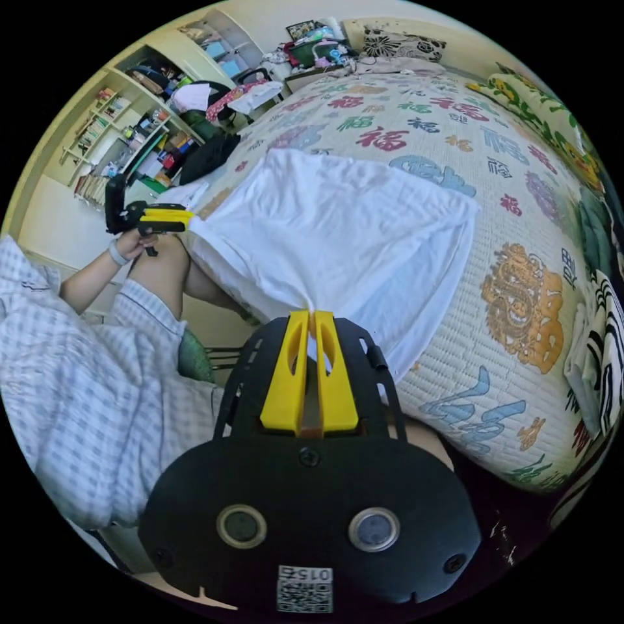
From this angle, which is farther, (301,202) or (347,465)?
(301,202)

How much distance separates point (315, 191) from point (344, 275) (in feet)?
0.550

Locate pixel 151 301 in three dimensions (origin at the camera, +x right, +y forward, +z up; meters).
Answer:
(-0.301, 0.260, 0.025)

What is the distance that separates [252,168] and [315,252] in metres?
0.345

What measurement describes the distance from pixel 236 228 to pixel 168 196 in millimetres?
423

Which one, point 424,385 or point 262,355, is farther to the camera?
point 424,385

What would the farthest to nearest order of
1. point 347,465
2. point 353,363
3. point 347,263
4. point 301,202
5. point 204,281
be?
point 204,281
point 301,202
point 347,263
point 353,363
point 347,465

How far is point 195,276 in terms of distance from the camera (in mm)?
442

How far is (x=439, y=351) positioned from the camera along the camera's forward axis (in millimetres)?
164

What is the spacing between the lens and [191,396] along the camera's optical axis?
204mm

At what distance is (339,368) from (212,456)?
2.34 inches

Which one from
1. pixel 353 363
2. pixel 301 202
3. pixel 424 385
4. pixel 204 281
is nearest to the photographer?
pixel 353 363

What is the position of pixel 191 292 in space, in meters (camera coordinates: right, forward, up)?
(-0.366, 0.477, 0.068)

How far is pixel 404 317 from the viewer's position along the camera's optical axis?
0.595 feet

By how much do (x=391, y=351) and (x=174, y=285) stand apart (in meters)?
0.455

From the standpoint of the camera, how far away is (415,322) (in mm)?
176

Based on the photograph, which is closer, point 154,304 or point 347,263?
point 347,263

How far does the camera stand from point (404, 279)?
0.188m

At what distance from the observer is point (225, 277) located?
317 millimetres

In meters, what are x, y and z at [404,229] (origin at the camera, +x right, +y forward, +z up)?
(0.114, 0.195, 0.106)

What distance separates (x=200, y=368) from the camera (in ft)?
0.932

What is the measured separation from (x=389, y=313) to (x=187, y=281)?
1.676 feet

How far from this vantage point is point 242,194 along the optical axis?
0.331 meters
